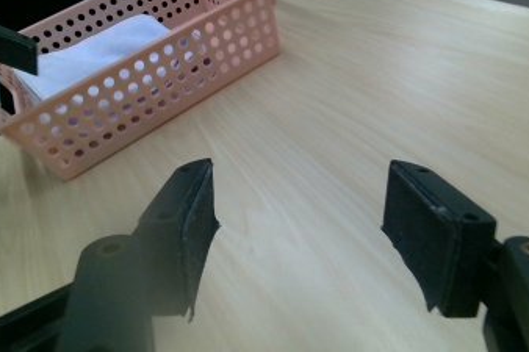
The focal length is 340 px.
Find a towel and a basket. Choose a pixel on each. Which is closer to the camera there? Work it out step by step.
Towel: at (66, 66), depth ≈ 39.4 cm
Basket: at (74, 129), depth ≈ 30.5 cm
Depths: 30.5 < 39.4
Closer to the camera: basket
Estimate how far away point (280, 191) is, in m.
0.265
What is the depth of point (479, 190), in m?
0.227
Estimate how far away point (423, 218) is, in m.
0.079
